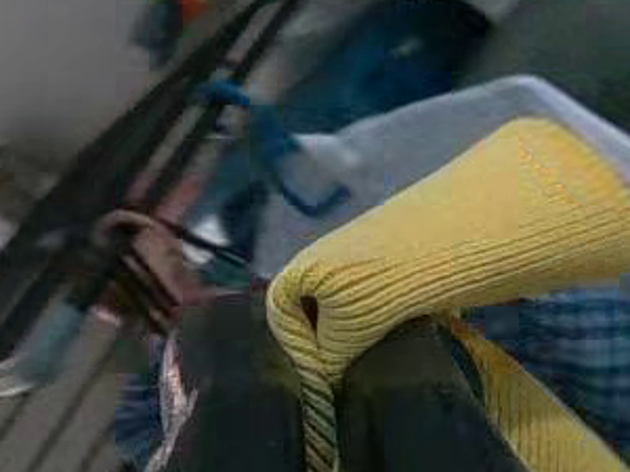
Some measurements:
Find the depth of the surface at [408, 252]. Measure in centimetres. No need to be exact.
Relative to the camera, the surface at [408, 252] sits at a depth of 8 centimetres.
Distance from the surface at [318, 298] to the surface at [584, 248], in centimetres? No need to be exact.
The direct distance between the surface at [584, 248] and the surface at [318, 298] works out to 3 centimetres.
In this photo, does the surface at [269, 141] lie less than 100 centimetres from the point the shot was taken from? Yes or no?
Yes.
